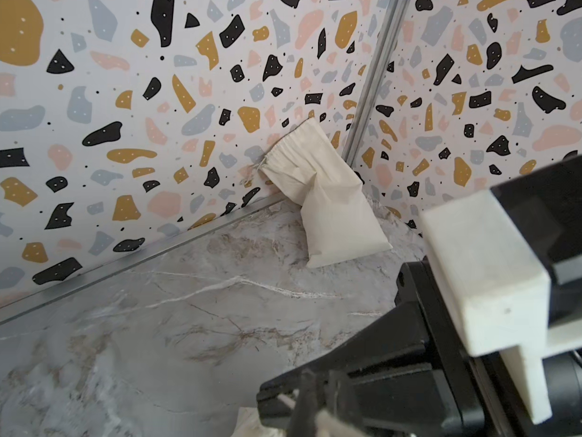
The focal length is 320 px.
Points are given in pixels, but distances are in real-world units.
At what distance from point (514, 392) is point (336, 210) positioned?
499 millimetres

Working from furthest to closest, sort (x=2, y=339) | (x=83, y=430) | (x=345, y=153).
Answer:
(x=345, y=153) → (x=2, y=339) → (x=83, y=430)

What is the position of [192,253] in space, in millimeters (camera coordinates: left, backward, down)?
(170, -590, 59)

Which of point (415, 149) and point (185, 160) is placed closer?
point (185, 160)

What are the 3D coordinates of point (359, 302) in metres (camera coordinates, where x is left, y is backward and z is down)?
(-0.129, -0.577, 0.145)

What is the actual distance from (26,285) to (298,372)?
0.509 m

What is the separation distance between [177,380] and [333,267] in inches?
12.26

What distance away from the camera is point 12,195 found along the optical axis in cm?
41.5

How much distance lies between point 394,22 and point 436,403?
28.34 inches

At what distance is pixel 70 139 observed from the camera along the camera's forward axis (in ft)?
1.379

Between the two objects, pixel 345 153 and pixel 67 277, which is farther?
pixel 345 153

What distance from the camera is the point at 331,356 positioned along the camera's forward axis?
0.142 metres

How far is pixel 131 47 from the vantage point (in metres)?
0.401

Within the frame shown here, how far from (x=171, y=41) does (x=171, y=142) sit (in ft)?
0.454

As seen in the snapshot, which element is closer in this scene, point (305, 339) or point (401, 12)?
point (305, 339)

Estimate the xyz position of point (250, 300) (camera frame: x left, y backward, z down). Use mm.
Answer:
(64, -544, 128)

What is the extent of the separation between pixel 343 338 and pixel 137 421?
0.976 feet

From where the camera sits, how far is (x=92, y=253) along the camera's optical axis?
1.758ft

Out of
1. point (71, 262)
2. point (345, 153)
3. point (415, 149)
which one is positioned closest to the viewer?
point (71, 262)

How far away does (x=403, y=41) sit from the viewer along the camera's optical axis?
2.170ft

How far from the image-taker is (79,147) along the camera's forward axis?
431 millimetres

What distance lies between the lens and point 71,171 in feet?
1.452

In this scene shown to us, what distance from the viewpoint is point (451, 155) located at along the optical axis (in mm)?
672
